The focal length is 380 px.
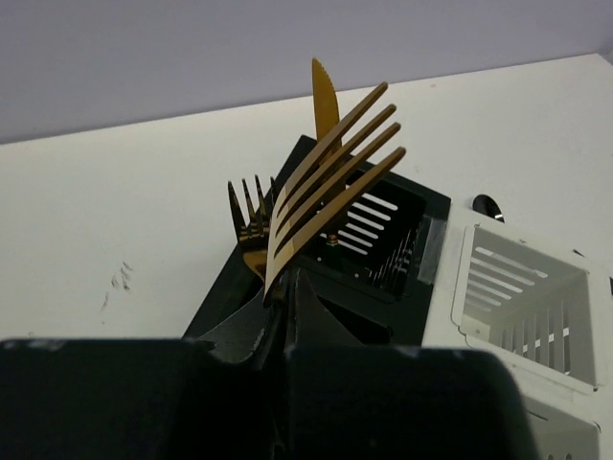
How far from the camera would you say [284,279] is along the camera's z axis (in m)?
0.13

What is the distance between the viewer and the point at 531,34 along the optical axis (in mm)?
554

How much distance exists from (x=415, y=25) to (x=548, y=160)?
0.25 m

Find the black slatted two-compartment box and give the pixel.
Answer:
(402,185)

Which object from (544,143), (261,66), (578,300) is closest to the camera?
(578,300)

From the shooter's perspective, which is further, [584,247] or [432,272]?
[584,247]

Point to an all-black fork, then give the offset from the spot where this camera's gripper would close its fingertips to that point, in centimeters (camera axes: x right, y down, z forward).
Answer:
(253, 243), offset (-2.1, -1.2, 4.8)

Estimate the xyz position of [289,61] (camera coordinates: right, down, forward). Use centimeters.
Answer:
(-1.7, -19.0, 41.6)

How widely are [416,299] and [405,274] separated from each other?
0.02 metres

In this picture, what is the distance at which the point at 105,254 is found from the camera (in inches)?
12.41

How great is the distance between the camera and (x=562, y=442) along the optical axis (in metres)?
0.19

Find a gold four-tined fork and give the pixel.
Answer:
[280,241]

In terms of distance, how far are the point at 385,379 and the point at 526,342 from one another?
283mm

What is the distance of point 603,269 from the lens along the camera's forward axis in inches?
9.20

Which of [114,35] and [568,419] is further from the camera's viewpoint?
[114,35]

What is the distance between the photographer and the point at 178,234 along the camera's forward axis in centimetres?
33.7

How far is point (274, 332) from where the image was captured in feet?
0.28

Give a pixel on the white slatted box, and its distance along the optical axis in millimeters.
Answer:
(450, 321), 197 millimeters

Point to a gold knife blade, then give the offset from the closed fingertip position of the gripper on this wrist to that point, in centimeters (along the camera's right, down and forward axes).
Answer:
[325, 101], offset (1.8, -9.7, 7.6)

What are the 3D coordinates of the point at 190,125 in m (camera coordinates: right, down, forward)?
(-0.125, -0.117, 0.407)

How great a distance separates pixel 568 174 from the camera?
48.0 cm

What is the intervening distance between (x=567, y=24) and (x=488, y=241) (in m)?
0.54
